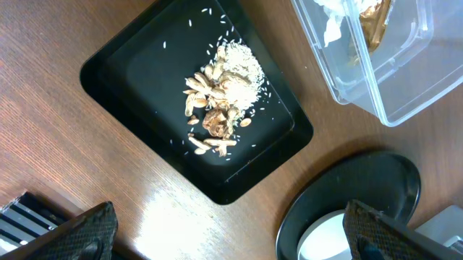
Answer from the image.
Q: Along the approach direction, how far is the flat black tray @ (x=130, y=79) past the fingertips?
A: About 210 mm
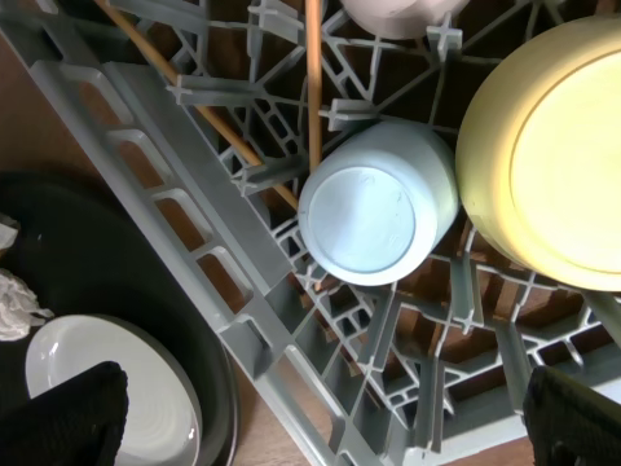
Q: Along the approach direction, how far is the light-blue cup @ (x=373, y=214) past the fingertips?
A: About 85 mm
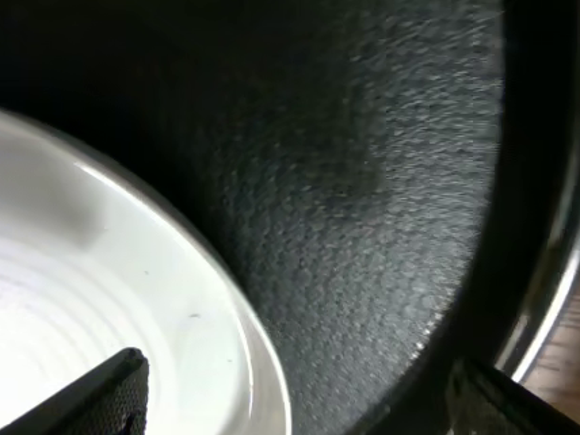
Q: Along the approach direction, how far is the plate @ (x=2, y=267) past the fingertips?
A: About 30 mm
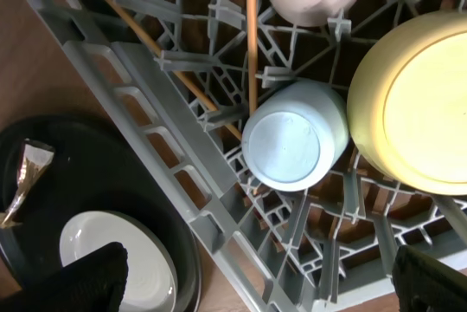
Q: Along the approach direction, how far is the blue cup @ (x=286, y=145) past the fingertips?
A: About 86 mm
